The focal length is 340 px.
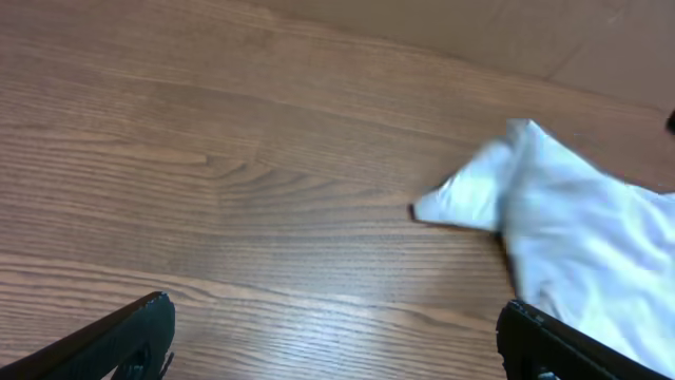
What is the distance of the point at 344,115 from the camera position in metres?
0.409

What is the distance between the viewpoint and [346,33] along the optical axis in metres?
0.481

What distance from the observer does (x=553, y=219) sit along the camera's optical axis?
34.8cm

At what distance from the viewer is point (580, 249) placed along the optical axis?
0.345 meters

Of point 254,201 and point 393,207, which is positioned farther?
point 393,207

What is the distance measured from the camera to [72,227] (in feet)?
0.931

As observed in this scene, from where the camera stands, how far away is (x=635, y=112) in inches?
21.68

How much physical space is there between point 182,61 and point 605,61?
583 millimetres

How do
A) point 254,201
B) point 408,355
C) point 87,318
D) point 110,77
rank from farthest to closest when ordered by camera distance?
1. point 110,77
2. point 254,201
3. point 408,355
4. point 87,318

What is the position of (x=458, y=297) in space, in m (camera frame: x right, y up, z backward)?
(0.117, -0.104, -0.334)

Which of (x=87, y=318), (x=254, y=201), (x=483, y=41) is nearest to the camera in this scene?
(x=87, y=318)

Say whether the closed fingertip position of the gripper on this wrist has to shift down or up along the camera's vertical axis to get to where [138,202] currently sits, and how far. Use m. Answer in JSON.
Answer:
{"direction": "up", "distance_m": 0.024}

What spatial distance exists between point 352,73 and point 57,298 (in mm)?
381

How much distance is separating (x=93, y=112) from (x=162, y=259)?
17.3cm

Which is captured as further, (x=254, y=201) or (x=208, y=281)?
(x=254, y=201)

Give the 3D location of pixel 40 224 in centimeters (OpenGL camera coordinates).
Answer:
(-24.6, -2.8, -28.0)

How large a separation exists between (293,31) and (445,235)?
1.079 feet

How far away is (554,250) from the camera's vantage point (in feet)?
1.146

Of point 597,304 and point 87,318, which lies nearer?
point 87,318

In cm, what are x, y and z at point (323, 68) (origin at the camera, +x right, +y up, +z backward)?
(-2.0, 15.7, -43.9)

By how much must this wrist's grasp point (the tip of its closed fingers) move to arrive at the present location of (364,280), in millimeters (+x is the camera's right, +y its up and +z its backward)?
(25, -50, -225)

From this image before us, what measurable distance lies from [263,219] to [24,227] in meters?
0.190

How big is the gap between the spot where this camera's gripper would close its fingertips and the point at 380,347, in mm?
228

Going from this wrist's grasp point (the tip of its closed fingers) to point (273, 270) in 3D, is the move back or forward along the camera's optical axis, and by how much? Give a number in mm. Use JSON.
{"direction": "forward", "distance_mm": 210}

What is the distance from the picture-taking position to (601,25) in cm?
44.8

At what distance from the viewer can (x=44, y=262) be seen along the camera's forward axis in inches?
10.54

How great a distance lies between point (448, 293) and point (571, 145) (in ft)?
1.017
